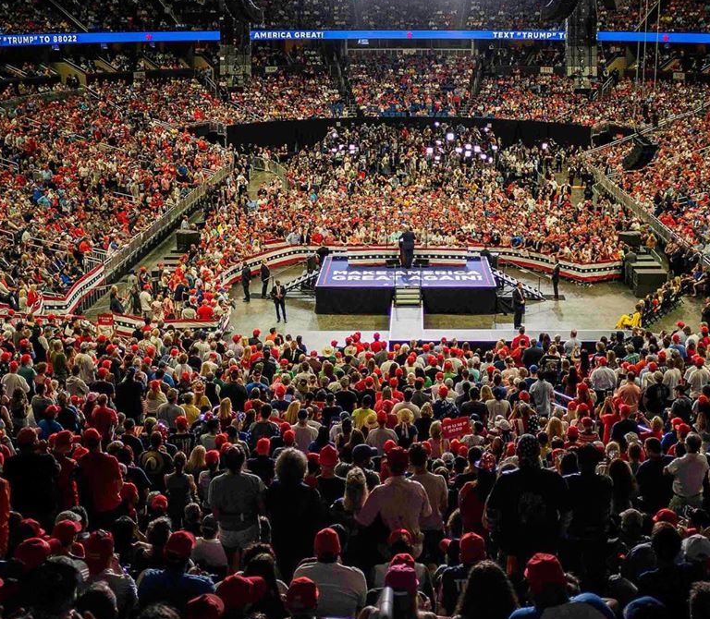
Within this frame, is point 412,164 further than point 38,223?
Yes

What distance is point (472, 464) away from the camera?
28.2 feet

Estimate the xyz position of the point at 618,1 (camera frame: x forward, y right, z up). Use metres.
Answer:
(29.10, 8.03, 9.42)

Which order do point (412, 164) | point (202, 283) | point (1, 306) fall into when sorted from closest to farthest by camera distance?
point (1, 306) → point (202, 283) → point (412, 164)

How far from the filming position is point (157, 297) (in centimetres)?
2601

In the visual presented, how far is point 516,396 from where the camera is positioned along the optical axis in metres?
13.4

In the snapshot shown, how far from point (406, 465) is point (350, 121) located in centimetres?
4343

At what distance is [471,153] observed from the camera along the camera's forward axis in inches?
1638

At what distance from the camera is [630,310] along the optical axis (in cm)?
2804

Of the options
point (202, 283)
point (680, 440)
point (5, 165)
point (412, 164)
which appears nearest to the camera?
point (680, 440)

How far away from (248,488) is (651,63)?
4882 centimetres

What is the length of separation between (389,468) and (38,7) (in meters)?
44.4

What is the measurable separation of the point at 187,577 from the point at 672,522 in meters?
3.49

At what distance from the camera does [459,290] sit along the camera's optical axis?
27.5m

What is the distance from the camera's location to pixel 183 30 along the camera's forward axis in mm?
51011

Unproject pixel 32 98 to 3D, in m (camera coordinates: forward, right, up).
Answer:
(41.89, -13.73, 9.02)

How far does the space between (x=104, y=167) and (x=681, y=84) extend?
2904 cm

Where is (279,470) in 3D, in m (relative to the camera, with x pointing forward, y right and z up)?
(7.12, -0.55, -1.18)

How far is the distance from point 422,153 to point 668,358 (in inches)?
1138

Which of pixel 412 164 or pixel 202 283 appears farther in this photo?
pixel 412 164

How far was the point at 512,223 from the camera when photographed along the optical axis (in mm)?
33504

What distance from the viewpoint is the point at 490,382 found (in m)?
15.0

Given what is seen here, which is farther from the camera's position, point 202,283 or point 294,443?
point 202,283
